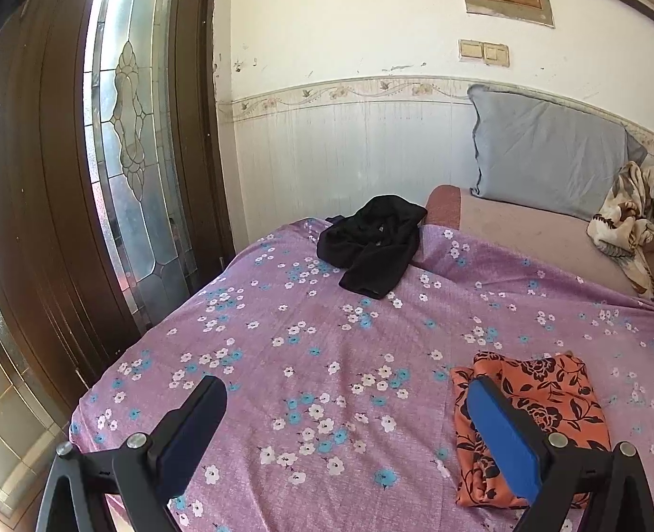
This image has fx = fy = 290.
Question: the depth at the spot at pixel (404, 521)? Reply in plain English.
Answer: From the viewpoint of this photo, the spot at pixel (404, 521) is 216 mm away.

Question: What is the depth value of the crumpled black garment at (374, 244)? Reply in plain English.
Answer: Measured from the camera, the crumpled black garment at (374, 244) is 733 mm away.

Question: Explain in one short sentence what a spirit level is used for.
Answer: A spirit level is used to check whether a surface is perfectly horizontal or vertical.

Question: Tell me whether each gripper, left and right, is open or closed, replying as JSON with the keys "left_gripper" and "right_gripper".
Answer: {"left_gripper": "open", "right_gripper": "open"}

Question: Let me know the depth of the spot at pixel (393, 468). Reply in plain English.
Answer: The depth of the spot at pixel (393, 468) is 283 mm.

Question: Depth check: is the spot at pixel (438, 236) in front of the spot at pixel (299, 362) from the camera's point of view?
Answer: No

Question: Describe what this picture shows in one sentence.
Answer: Two robot grippers reach over a bed with a purple floral cover, on which lie a crumpled black cloth item and a folded orange cloth with a black pattern, near a grey pillow and a leaded-glass door or window.

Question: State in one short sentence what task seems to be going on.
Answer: The robot seems to be folding or tidying clothes on a bed.

